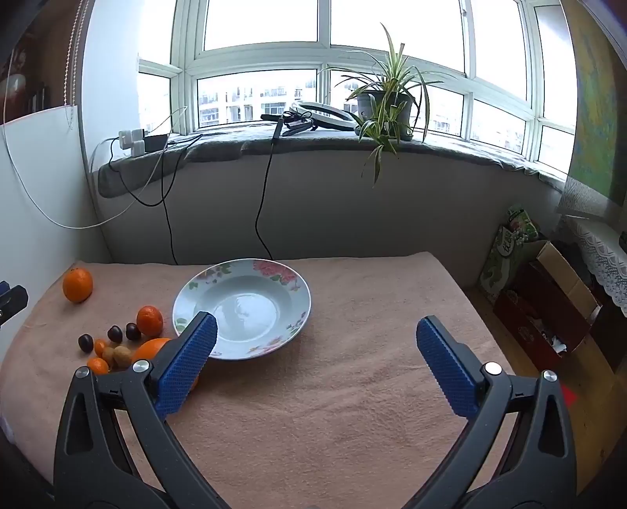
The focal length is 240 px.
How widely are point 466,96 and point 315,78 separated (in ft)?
3.13

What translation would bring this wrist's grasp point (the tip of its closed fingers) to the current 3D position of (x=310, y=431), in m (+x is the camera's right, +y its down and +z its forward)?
(-0.005, 0.132, 0.044)

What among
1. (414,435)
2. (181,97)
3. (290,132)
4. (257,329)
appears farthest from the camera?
(181,97)

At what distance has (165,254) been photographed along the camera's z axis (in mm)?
535

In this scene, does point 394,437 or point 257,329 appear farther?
point 257,329

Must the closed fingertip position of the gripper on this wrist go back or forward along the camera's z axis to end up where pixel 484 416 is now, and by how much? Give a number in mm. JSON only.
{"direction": "back", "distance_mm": 88}

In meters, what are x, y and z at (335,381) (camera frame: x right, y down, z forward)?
(0.021, 0.140, 0.223)

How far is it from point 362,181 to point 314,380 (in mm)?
407

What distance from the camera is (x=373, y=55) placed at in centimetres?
92.3

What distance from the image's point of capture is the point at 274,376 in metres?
0.23

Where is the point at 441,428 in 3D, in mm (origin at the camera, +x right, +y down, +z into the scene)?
(124, 178, 161)

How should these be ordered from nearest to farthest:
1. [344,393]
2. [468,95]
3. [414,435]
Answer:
[414,435] < [344,393] < [468,95]

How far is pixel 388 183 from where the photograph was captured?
1.669 feet

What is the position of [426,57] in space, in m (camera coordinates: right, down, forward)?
(0.642, -1.098, 0.958)

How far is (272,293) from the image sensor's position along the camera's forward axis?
329 mm

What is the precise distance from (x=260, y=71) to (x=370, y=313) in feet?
4.05

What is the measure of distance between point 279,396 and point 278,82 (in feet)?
4.24

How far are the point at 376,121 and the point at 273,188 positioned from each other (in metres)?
0.25

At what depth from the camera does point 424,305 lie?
0.32m

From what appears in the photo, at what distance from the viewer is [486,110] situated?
111.0cm

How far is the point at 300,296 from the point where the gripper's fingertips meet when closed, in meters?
0.18

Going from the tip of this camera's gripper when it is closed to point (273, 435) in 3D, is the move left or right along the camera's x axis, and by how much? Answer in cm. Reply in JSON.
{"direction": "left", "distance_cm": 3.9}

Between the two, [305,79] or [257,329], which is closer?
[257,329]

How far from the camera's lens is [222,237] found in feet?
1.74

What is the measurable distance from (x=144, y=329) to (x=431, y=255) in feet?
1.60

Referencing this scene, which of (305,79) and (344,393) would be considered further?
(305,79)

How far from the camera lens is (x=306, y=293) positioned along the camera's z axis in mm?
300
